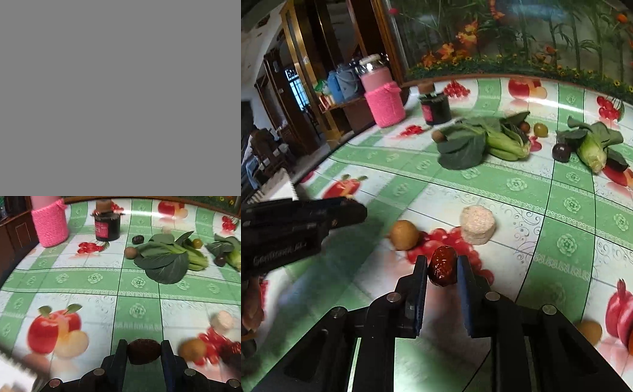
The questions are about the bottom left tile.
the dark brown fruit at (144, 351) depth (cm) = 10.7
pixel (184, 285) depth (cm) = 21.8
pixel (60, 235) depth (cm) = 31.1
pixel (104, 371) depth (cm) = 7.7
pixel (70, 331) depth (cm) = 16.9
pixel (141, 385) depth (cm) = 12.5
